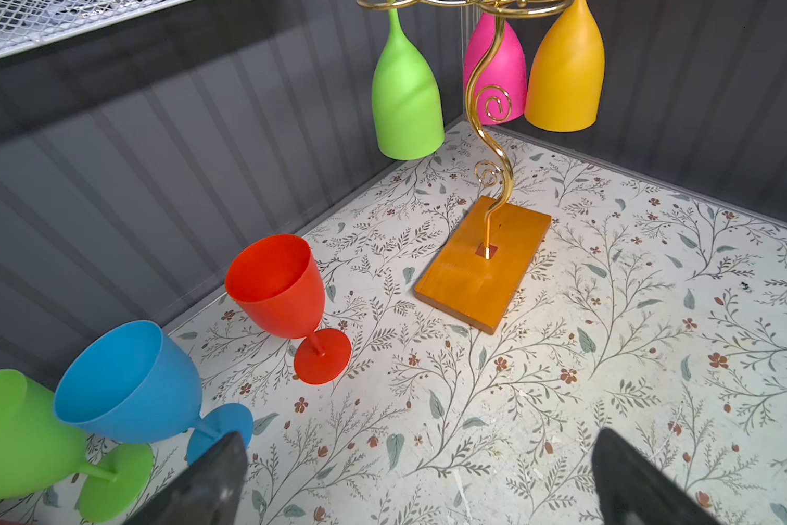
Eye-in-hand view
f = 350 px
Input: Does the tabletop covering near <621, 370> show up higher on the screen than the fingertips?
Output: yes
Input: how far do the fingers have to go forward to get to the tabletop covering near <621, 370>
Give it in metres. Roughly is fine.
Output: 0.23
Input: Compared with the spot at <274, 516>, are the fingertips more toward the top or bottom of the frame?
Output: top
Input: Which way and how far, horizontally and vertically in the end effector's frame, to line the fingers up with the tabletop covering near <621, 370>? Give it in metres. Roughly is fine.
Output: 0.23 to the right, then 0.20 down
